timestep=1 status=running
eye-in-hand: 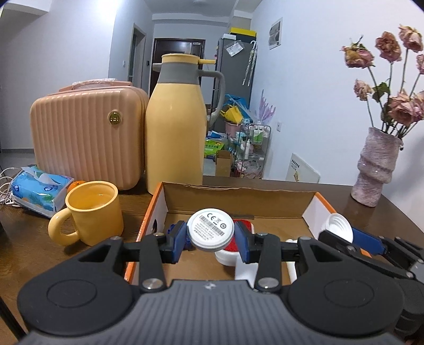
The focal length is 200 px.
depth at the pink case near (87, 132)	13.7 in
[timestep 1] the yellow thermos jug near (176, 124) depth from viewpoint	14.6 in
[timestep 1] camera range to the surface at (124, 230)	12.7 in
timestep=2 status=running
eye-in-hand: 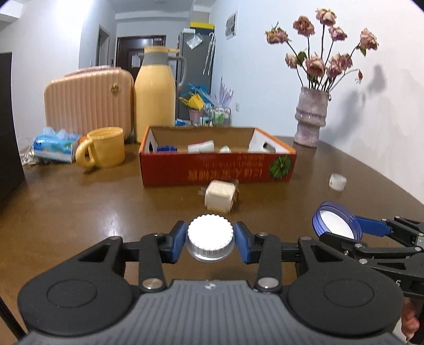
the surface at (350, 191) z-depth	16.1 in
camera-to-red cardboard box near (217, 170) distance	14.7 in
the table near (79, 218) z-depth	10.2 in
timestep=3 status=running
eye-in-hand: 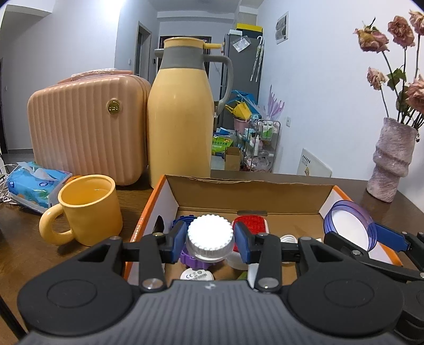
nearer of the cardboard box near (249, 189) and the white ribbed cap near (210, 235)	The white ribbed cap
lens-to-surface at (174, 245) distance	4.1 in
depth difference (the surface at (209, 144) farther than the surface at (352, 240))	10.0 in
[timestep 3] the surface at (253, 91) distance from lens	104.1 in
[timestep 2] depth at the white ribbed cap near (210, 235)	5.2 in
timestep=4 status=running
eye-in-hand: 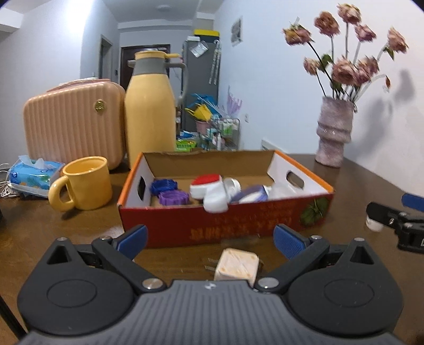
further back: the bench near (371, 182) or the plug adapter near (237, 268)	The bench
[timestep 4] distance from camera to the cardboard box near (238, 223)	10.1 in
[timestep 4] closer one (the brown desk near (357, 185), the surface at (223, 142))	The brown desk near (357, 185)
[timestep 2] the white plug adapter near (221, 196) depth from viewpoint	11.8 in
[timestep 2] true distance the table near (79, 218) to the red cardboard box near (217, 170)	10.2 in
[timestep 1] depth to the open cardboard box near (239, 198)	14.9 in
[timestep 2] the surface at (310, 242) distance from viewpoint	3.6 in
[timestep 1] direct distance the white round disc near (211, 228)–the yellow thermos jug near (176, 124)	10.8 in
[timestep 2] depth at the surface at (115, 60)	141.7 in
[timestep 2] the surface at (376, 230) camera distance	6.4 in
